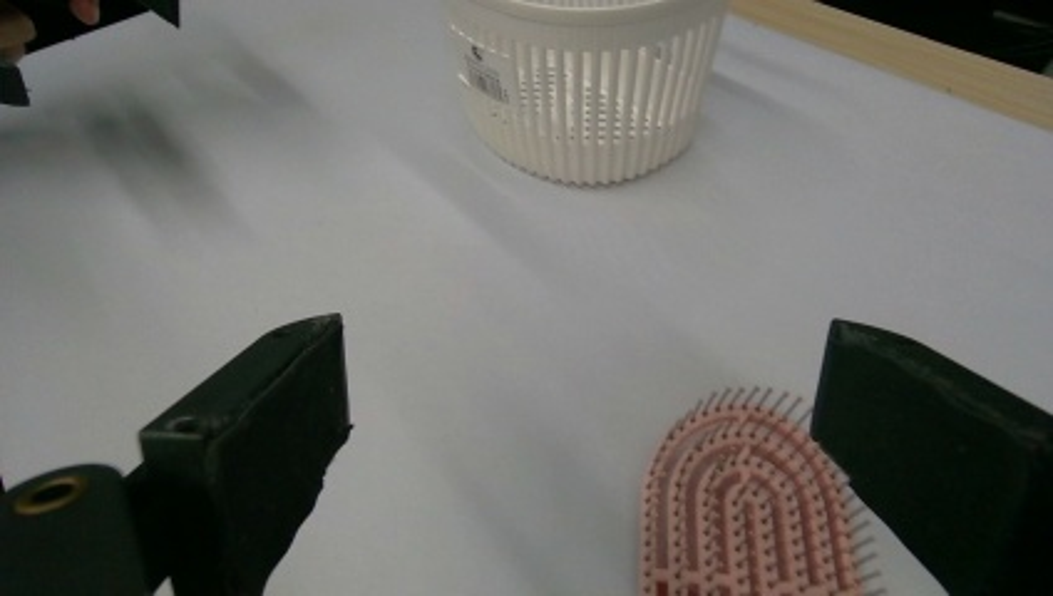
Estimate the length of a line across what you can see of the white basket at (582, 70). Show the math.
True span ≈ 12.6 cm
Edge pixels: (463, 91), (701, 91)
Apparent span = 701 − 463 = 238 px
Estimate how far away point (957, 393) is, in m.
0.067
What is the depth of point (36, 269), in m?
0.297
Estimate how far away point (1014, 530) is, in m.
0.060
